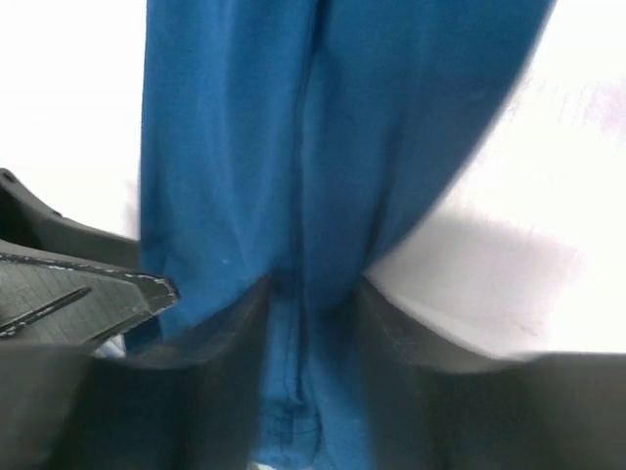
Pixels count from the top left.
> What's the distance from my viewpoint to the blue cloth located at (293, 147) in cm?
14.6 cm.
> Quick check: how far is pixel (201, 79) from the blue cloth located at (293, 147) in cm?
6.6 cm.
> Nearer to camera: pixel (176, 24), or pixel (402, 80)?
Pixel (402, 80).
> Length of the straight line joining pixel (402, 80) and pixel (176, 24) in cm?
11.7 cm.
